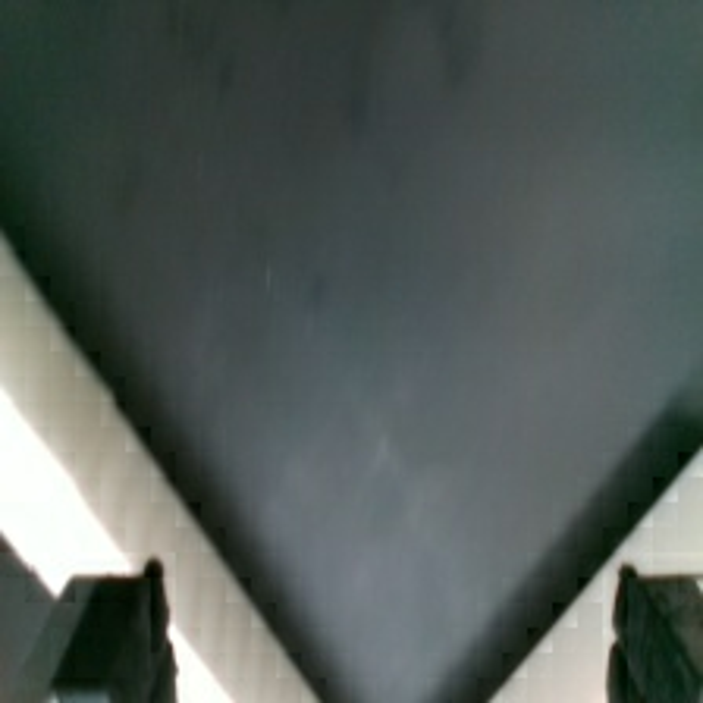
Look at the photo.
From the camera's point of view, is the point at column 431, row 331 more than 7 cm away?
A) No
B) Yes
B
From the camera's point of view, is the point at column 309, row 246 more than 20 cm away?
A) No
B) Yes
A
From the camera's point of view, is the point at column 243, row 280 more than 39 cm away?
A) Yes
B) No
B
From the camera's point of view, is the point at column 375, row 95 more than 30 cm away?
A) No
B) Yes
A
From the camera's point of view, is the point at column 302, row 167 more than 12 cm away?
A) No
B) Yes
B
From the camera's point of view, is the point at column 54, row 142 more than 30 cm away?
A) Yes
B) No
B
